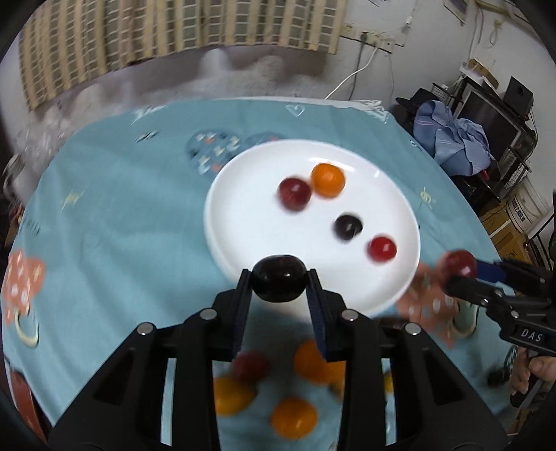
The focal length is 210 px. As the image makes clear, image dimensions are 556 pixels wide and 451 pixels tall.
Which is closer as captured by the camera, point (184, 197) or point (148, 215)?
point (148, 215)

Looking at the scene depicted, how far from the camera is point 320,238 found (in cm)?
24.0

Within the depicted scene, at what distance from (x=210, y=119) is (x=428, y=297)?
1.508 feet

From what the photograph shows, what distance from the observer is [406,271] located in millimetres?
199

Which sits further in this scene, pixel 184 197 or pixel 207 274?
pixel 184 197

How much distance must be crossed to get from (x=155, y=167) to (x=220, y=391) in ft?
0.974

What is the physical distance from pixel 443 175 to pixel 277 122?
0.390m

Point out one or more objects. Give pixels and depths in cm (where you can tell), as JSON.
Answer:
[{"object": "orange fruit", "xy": [327, 179], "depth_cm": 25.6}, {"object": "bright red fruit", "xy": [382, 248], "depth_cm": 21.1}, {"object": "near-black plum", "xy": [348, 226], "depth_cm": 22.7}, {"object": "red plum", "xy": [294, 194], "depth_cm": 23.6}, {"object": "striped curtain", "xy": [181, 32]}, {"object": "light blue patterned cloth", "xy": [115, 215], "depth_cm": 22.2}]

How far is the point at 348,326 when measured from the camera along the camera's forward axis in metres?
0.069

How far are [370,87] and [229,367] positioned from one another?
4.189 feet

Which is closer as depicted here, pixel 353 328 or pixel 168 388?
pixel 353 328

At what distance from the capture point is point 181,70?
0.669m

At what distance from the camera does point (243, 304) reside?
0.094 meters

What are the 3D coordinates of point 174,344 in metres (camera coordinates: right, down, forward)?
(-0.040, 0.048, 0.066)

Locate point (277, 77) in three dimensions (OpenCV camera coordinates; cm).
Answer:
(-0.3, -65.5, 82.3)

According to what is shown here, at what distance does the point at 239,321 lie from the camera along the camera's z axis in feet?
0.276

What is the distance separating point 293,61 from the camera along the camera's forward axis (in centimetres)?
76.8

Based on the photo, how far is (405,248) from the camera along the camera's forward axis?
0.226 metres
